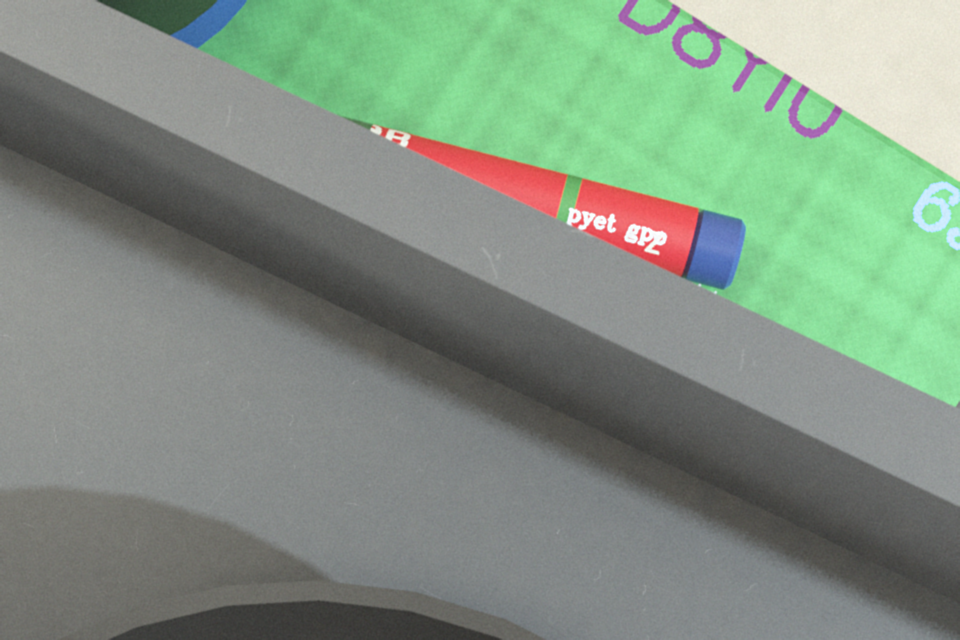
Q: What distance separates pixel (432, 571) from the camera? Answer in centimetres. Digits only.
A: 35.8
Q: What is the distance between the camera and pixel (575, 163)? Answer in centimetres. Digits only.
A: 37.0
Q: Which has more distance from the camera: pixel (462, 319) or pixel (362, 368)?
A: pixel (362, 368)
